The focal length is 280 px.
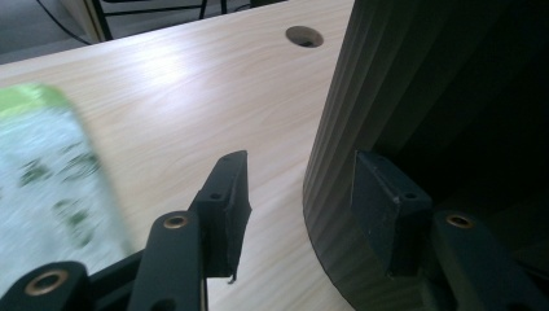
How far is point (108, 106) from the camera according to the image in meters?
0.240

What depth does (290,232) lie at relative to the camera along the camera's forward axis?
0.195 m

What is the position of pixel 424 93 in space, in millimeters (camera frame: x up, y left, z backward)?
(16, -40, -75)

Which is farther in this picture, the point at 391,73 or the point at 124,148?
the point at 124,148

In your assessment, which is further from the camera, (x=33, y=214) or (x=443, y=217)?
(x=33, y=214)

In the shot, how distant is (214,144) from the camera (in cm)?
23.1

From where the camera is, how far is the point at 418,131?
8.0cm

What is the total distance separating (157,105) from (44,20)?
5.248 feet

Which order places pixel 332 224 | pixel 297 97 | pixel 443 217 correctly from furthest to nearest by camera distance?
pixel 297 97 > pixel 332 224 > pixel 443 217

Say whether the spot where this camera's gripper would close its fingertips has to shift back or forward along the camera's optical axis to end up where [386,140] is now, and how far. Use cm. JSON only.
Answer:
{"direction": "back", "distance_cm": 2.2}

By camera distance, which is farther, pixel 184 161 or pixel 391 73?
pixel 184 161

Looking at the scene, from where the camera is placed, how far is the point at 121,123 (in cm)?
23.1

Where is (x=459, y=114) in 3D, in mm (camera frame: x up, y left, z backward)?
(10, -47, -70)

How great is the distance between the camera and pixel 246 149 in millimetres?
233

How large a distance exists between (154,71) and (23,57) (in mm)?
1337

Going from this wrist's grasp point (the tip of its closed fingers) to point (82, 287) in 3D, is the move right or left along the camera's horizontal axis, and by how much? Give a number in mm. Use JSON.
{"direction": "left", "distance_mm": 48}

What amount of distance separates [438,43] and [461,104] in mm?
16

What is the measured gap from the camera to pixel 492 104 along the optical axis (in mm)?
74

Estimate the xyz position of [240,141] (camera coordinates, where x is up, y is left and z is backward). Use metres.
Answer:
(0.011, 0.028, -0.236)

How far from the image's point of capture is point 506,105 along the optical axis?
0.067 m

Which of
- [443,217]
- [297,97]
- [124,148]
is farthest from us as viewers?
[297,97]

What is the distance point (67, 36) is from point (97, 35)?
0.650 feet

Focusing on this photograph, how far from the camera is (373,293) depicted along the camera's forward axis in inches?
5.50

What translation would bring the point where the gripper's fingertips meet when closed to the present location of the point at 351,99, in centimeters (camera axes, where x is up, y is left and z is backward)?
(2.7, -1.8, 0.9)

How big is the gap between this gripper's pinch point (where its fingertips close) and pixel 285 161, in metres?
0.119

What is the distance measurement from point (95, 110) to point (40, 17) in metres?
1.604

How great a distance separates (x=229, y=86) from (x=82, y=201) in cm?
16.1
